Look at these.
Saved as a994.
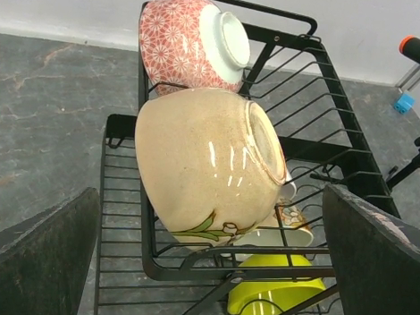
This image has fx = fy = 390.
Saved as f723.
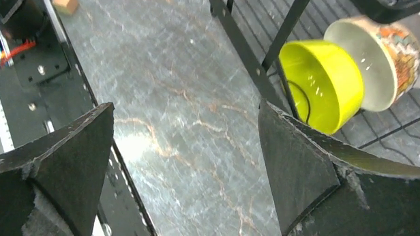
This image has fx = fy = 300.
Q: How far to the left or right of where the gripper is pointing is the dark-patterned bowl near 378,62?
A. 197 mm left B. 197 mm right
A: B
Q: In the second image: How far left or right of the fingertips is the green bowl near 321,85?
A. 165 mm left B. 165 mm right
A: B
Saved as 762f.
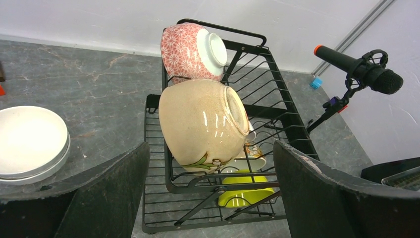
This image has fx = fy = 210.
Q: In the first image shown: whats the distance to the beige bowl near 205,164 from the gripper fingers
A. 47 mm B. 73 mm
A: B
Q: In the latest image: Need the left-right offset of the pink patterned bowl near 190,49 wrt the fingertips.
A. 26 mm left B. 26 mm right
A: A
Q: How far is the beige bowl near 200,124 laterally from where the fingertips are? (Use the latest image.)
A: 10 mm left.
